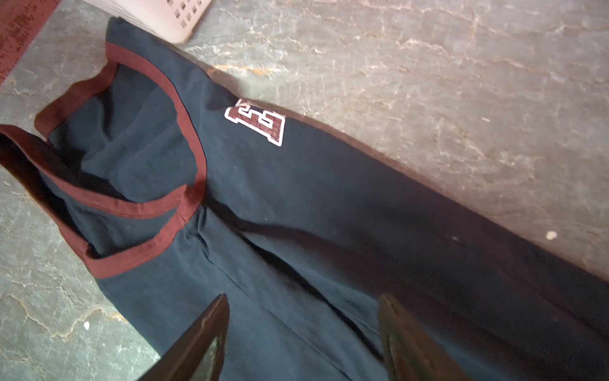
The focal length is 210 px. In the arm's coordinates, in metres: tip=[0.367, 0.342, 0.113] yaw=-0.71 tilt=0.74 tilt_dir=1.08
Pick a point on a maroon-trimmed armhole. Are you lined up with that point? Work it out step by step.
Maroon-trimmed armhole: pixel (185, 199)
Going straight down, the gripper lands at: (318, 279)
Gap right in the picture ≈ -0.119 m
Gap up in the picture ≈ 0.064 m
Picture right, in the arm's axes = (cos(yaw), sin(yaw)) = (cos(-0.71), sin(-0.71)) = (0.758, -0.652)
Picture up, in the arm's axes = (-sin(yaw), cos(yaw)) = (0.652, 0.758)
Move = gap right × picture right + gap up × picture up = -0.119 × (0.758, -0.652) + 0.064 × (0.652, 0.758) = (-0.048, 0.126) m
Target = tip + move = (0.367, 0.342) + (-0.048, 0.126) = (0.319, 0.468) m
Length of the move = √((-0.048)² + 0.126²) = 0.135 m
Lined up (within 0.02 m)? 0.135 ≥ 0.02, so no
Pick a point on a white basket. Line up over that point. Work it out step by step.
White basket: pixel (168, 17)
Going straight down, the gripper lands at: (318, 279)
Gap right in the picture ≈ -0.149 m
Gap up in the picture ≈ 0.246 m
Picture right, in the arm's axes = (cos(yaw), sin(yaw)) = (cos(-0.71), sin(-0.71)) = (0.758, -0.652)
Picture up, in the arm's axes = (-sin(yaw), cos(yaw)) = (0.652, 0.758)
Move = gap right × picture right + gap up × picture up = -0.149 × (0.758, -0.652) + 0.246 × (0.652, 0.758) = (0.047, 0.284) m
Target = tip + move = (0.367, 0.342) + (0.047, 0.284) = (0.414, 0.626) m
Length of the move = √(0.047² + 0.284²) = 0.288 m
Lined up before the move (within 0.02 m)? 0.288 ≥ 0.02, so no
